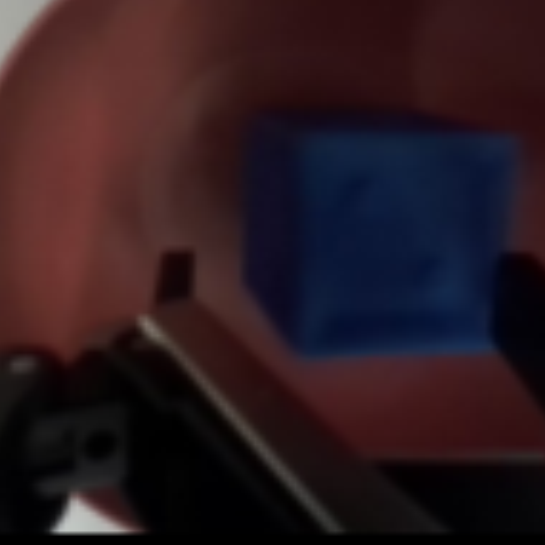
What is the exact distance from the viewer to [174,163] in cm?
20.7

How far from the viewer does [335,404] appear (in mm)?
229

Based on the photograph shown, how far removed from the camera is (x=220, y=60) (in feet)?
0.64

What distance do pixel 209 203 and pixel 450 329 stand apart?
83 millimetres

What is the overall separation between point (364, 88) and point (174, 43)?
0.06 metres

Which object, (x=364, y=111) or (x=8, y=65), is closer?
(x=8, y=65)

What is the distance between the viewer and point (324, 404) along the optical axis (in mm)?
229

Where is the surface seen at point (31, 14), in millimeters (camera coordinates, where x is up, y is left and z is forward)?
(75, 70, 189)

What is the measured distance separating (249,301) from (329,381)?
3.6 centimetres

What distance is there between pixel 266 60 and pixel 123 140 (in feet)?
0.16

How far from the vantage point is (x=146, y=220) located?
0.21 meters

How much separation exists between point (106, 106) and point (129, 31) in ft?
0.08

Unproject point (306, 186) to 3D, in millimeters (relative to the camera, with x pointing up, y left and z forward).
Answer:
(19, -7, 152)

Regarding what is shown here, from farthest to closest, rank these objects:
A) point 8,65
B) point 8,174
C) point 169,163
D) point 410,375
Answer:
point 410,375 > point 169,163 > point 8,174 > point 8,65

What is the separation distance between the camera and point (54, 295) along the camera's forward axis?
184 millimetres

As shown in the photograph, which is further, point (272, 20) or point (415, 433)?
point (415, 433)

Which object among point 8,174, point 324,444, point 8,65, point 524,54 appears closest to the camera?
point 324,444

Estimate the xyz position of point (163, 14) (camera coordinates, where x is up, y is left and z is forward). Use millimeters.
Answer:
(66, 28, 168)

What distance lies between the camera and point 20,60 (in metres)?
0.14

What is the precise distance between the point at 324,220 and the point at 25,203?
7.4 cm

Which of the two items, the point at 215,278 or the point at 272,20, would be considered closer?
the point at 272,20

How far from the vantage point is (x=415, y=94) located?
20.8 centimetres

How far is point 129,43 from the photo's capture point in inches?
6.67
